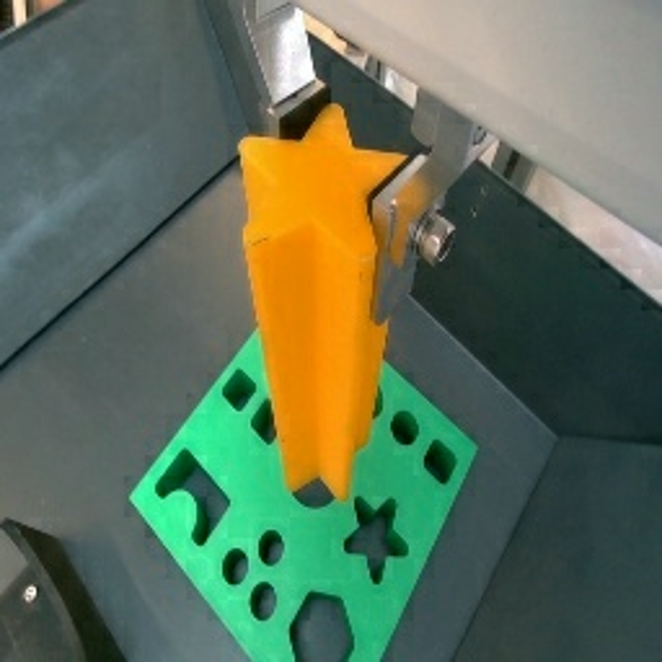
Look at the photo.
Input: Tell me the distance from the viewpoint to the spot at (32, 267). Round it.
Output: around 46 cm
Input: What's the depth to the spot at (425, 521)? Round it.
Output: around 36 cm
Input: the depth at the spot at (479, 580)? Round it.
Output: around 39 cm
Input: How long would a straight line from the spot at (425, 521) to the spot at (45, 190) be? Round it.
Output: around 49 cm
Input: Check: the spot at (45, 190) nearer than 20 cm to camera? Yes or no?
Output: no
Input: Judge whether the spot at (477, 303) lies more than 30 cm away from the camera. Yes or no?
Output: yes
